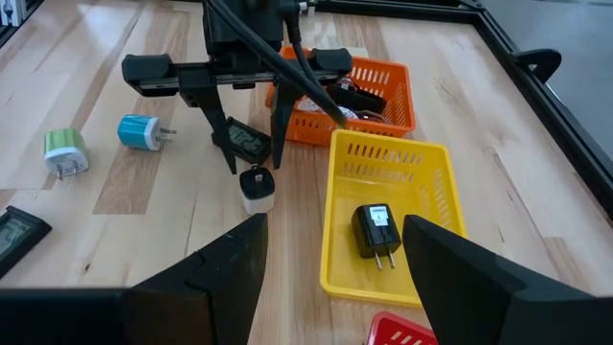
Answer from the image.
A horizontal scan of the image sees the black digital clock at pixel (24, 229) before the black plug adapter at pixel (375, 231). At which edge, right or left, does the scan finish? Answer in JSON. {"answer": "right"}
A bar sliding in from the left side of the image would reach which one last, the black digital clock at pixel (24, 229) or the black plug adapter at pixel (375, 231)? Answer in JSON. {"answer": "the black plug adapter"}
